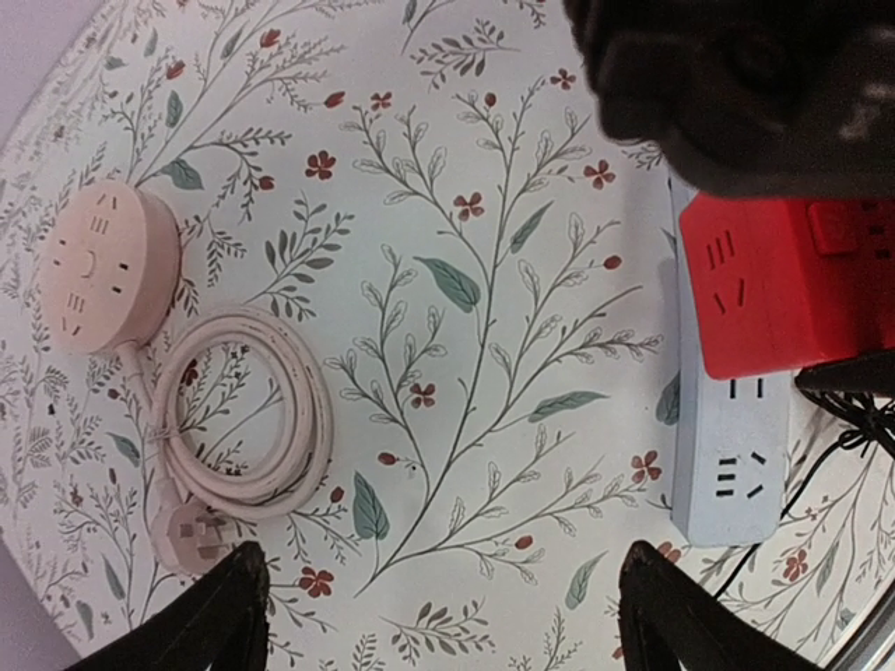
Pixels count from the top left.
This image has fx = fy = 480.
First claim: the red plastic cube socket at pixel (793, 276) is not nearer the camera than the pink round socket at pixel (109, 264). Second claim: the pink round socket at pixel (109, 264) is not nearer the camera than the red plastic cube socket at pixel (793, 276). Which is accurate, the first claim or the second claim? Answer: the second claim
If the photo were cut vertically halfway between the red plastic cube socket at pixel (793, 276) and the pink round socket at pixel (109, 264), would the pink round socket at pixel (109, 264) be on the left or right piece? Answer: left
Turn the picture upside down. Is the red plastic cube socket at pixel (793, 276) now to the left or right of the pink round socket at pixel (109, 264)? Answer: left
